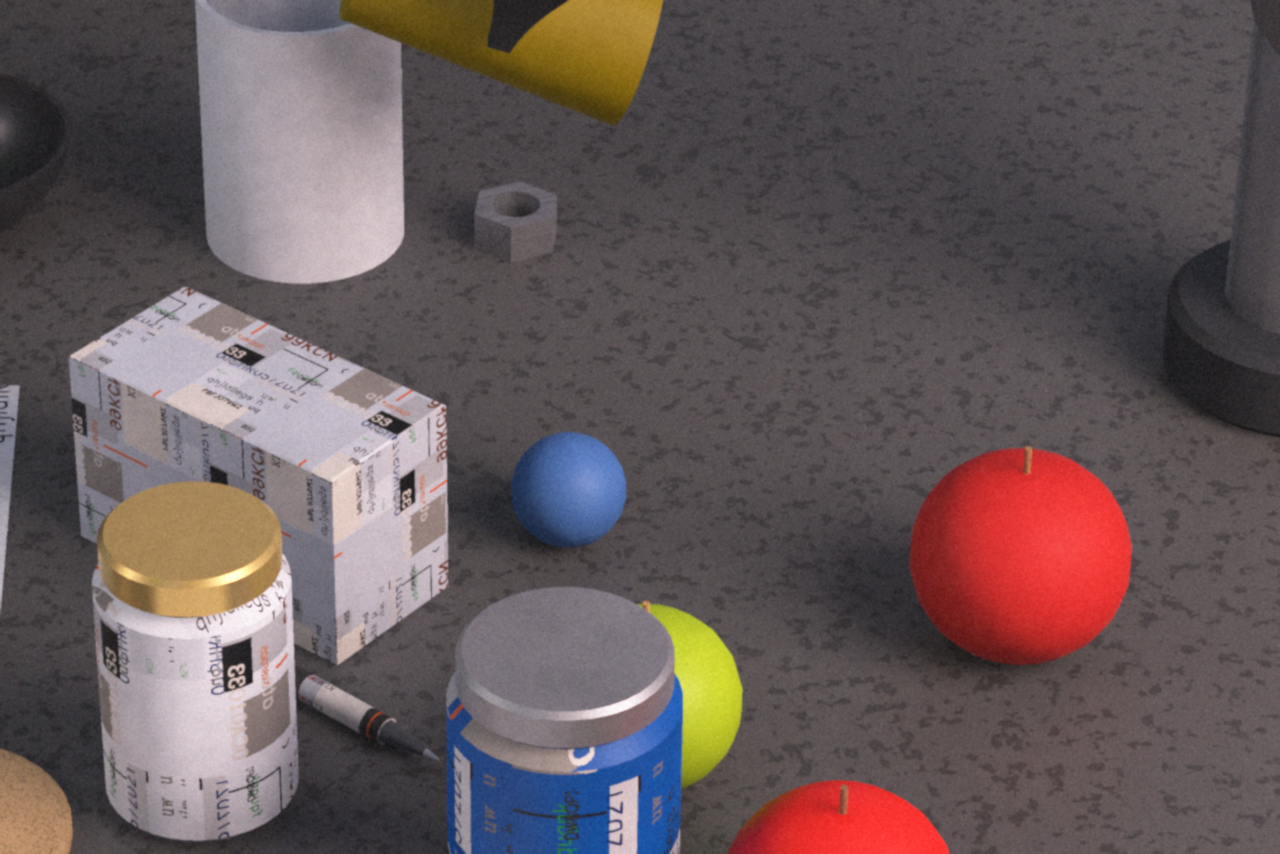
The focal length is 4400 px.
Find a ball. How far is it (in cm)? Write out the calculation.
Location: (568, 489)
Opposite edges: (568, 432), (568, 547)
Apparent size = 547 − 432 = 115 px
True size ≈ 4.2 cm
Distance = focal length × true size / apparent size = 4400 × 4.2 / 115 = 160.7 cm
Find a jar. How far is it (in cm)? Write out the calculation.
Location: (564, 728)
Opposite edges: (446, 720), (682, 720)
Apparent size = 682 − 446 = 236 px
True size ≈ 7.5 cm
Distance = focal length × true size / apparent size = 4400 × 7.5 / 236 = 139.8 cm
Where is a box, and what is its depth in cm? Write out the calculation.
Location: (277, 446)
Opposite edges: (71, 388), (447, 561)
Apparent size = √((447 − 71)² + (561 − 388)²) = 414 px
True size ≈ 15.0 cm
Distance = focal length × true size / apparent size = 4400 × 15.0 / 414 = 159.4 cm
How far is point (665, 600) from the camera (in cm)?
160.9
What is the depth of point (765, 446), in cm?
169.3
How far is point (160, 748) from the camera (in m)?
1.46
